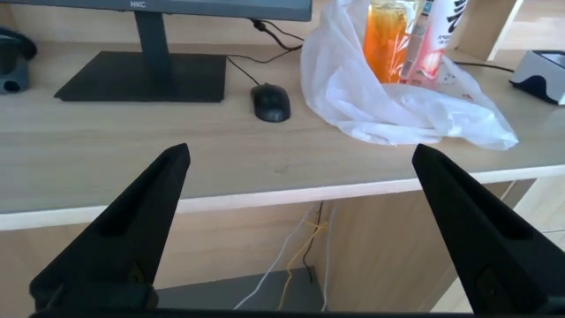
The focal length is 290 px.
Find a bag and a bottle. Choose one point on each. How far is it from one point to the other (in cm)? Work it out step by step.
Bag: pixel (389, 114), depth ≈ 35.8 cm
Bottle: pixel (393, 13), depth ≈ 36.7 cm
Offset in the image plane ≈ 13.0 cm
Depth offset = 36.7 - 35.8 = 0.9 cm
Straight-line distance = sqrt(offset in the image plane^2 + depth offset^2) = sqrt(13.0^2 + 0.9^2) = 13.0 cm
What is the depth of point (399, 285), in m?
0.680
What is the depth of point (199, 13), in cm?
40.9
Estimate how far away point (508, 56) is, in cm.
77.5
